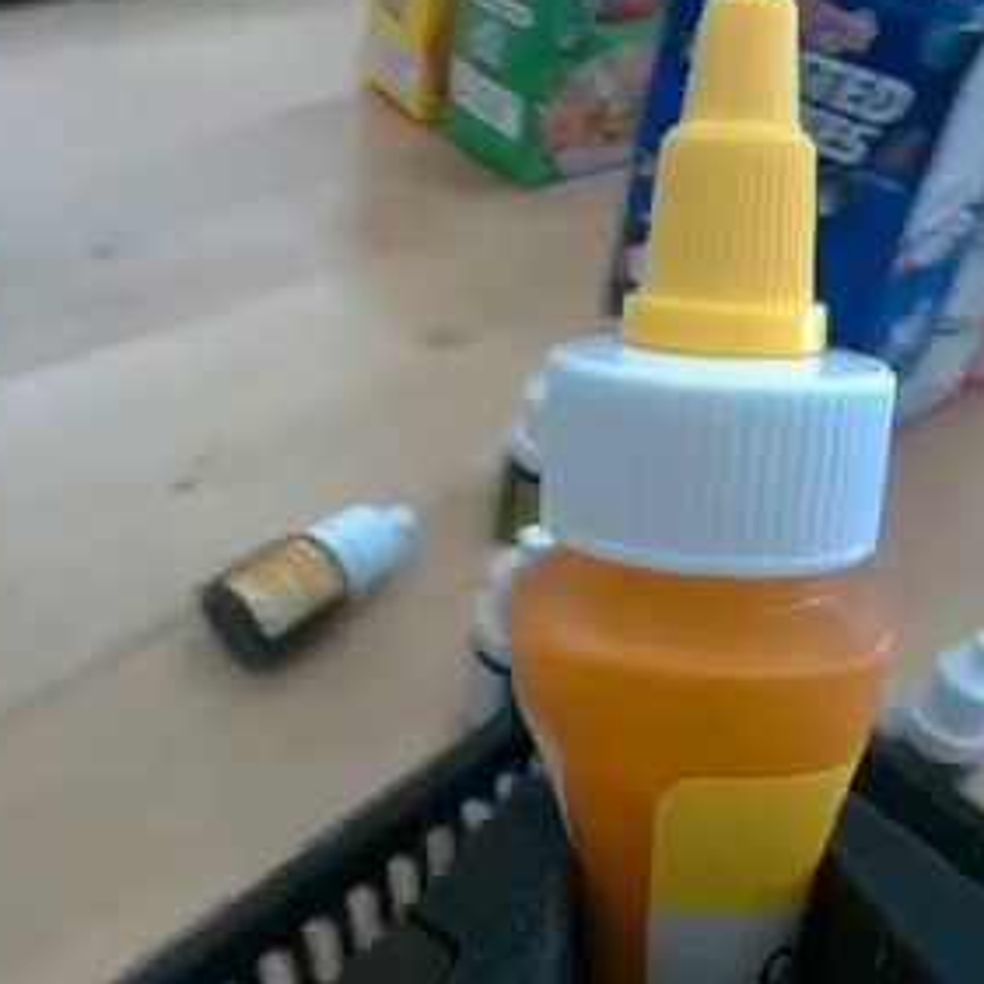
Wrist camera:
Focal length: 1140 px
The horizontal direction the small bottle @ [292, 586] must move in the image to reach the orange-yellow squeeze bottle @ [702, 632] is right.
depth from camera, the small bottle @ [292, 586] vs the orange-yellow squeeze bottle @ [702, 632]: farther
